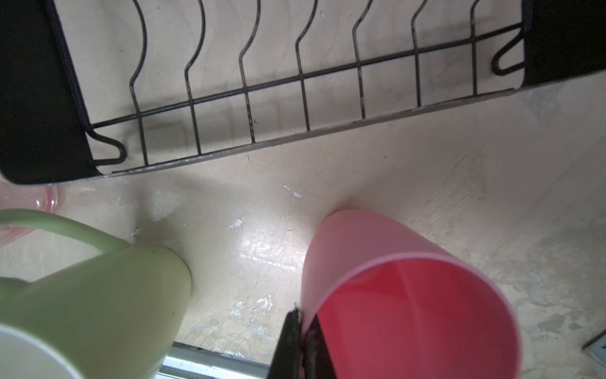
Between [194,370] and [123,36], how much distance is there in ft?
0.830

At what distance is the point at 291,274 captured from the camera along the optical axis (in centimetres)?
19.3

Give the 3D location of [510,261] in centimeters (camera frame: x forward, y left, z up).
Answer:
(19.7, -17.3, -5.6)

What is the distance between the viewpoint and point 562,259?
19.7cm

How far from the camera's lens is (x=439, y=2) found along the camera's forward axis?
154 millimetres

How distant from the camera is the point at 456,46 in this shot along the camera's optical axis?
0.160 meters

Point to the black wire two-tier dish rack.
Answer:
(296, 77)

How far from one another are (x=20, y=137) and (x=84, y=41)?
0.287ft

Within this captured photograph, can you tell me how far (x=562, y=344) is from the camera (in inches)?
8.20

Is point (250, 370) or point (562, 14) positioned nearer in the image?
point (562, 14)

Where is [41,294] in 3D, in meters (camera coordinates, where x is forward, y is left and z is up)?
(0.103, 0.116, -0.044)

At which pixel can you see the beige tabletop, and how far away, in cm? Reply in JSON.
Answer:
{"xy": [442, 160], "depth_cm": 18.1}

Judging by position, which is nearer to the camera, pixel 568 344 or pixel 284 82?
pixel 284 82

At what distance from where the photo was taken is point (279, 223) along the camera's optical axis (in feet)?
0.613

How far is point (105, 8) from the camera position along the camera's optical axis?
0.160 meters

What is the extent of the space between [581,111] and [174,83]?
0.296 metres

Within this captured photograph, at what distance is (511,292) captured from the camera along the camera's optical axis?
0.201 m

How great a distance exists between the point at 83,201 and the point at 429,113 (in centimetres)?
26.9

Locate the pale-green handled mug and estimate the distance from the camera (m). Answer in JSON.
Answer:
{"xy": [94, 296], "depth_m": 0.113}

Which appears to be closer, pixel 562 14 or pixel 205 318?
pixel 562 14
